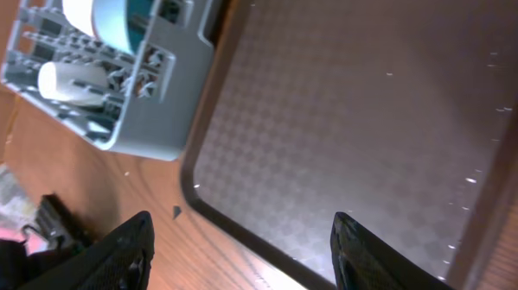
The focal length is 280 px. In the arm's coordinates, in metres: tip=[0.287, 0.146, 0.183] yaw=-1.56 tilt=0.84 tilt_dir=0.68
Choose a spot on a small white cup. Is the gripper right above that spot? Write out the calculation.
Small white cup: pixel (57, 74)
Going straight down, the gripper lands at: (361, 207)
Gap right in the picture ~ -0.393 m
Gap up in the picture ~ 0.181 m
Picture right, in the arm's axes = (cos(yaw), sin(yaw)) = (cos(-1.56), sin(-1.56)) = (0.011, -1.000)
Picture up, in the arm's axes = (-sin(yaw), cos(yaw)) = (1.000, 0.011)
Move = gap right * picture right + gap up * picture up = -0.393 * (0.011, -1.000) + 0.181 * (1.000, 0.011) = (0.177, 0.395) m
Goal = tip + move = (0.287, 0.146) + (0.177, 0.395) = (0.464, 0.541) m
Length of the move = sqrt(0.177**2 + 0.395**2) = 0.433 m
Lined up (within 0.02 m)? 0.433 >= 0.02, so no
